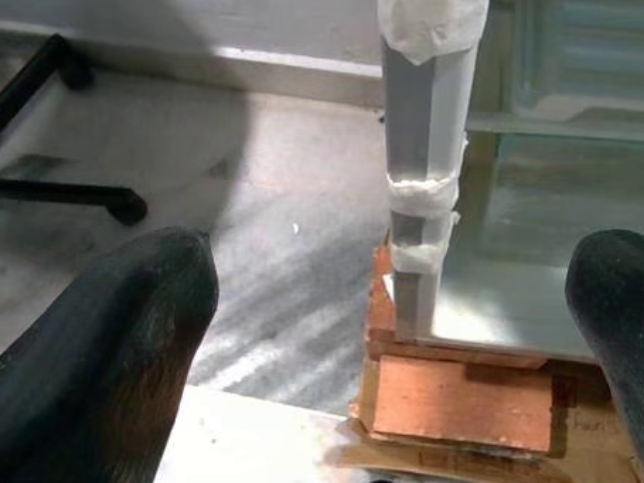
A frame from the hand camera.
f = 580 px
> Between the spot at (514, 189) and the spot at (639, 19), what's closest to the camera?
the spot at (639, 19)
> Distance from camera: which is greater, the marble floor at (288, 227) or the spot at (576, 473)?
the marble floor at (288, 227)
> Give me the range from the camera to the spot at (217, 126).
36.3 in
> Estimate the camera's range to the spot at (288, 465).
28.1 in
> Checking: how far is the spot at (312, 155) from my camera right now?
34.8 in
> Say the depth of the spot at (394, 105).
8.5 in
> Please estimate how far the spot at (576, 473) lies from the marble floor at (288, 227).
19.4 in
